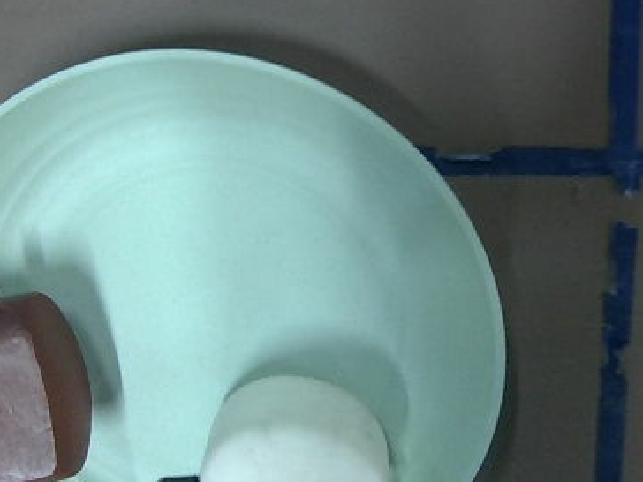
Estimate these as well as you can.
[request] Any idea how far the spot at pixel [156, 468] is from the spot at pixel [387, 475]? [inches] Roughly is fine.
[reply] 3
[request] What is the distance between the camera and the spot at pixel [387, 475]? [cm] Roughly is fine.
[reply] 28
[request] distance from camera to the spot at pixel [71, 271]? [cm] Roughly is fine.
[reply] 29
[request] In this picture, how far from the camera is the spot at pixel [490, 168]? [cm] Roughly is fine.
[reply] 27
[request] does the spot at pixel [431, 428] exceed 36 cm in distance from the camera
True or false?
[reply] False
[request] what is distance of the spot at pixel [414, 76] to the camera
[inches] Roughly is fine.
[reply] 10
